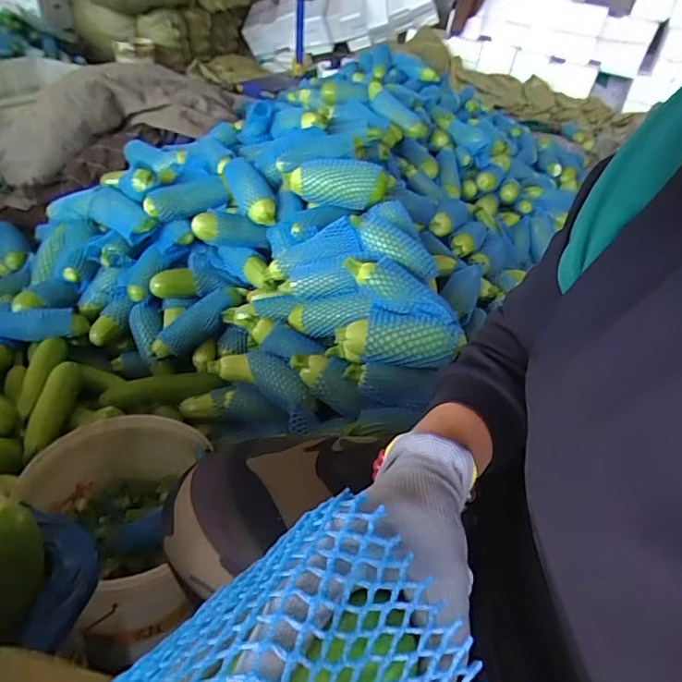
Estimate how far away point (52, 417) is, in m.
0.877
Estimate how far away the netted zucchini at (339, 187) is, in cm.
105.8
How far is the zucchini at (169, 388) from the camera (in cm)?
99.8
